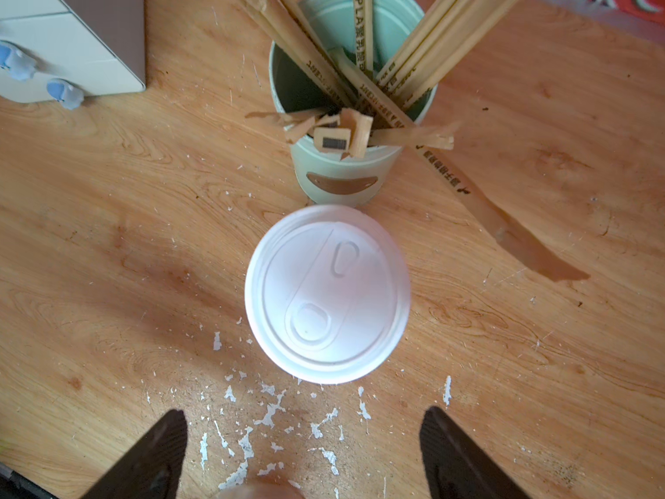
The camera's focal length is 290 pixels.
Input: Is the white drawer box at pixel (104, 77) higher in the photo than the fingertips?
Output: yes
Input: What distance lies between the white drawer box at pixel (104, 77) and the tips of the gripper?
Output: about 400 mm
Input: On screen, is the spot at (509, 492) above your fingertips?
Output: no
